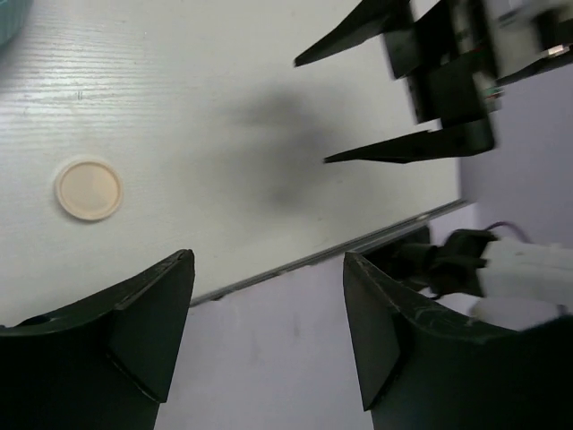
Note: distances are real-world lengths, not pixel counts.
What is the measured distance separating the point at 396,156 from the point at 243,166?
18.1 centimetres

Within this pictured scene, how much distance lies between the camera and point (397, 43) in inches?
10.59

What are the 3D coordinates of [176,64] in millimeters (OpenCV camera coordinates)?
(-99, -147, 336)

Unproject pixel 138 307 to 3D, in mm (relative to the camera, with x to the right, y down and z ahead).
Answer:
(-37, 24, 93)

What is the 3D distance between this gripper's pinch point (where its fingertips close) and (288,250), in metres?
0.29

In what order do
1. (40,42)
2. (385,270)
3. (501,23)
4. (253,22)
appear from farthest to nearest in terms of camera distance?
(385,270) > (253,22) > (40,42) > (501,23)

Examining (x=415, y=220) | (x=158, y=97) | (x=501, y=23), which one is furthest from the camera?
(x=415, y=220)

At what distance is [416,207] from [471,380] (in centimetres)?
59.7

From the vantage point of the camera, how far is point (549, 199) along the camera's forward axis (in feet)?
2.11

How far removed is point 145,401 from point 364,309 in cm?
6.9

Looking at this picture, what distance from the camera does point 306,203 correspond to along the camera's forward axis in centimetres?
45.0

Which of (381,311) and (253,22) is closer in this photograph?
(381,311)

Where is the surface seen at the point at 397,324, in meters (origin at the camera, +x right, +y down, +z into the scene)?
(0.026, 0.024, 0.078)

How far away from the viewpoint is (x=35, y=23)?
0.874 ft

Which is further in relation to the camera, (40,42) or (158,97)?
(158,97)

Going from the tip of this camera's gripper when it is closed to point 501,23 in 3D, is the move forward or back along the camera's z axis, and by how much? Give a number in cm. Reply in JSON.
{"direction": "forward", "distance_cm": 4.0}

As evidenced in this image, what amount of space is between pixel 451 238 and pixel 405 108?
0.23 meters

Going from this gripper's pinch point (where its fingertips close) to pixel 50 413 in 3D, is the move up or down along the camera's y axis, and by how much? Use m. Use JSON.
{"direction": "down", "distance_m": 0.019}

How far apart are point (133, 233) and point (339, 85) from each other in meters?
0.33

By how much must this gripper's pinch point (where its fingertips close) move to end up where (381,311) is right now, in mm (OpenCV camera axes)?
(32, 7, -59)

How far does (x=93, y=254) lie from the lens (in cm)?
30.1

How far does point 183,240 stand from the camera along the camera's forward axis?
0.35 meters

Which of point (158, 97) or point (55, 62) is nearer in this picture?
point (55, 62)

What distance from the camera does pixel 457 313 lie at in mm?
82

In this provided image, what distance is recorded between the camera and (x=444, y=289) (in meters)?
0.48

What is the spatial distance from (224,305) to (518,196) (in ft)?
2.04

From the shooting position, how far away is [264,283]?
0.41 m
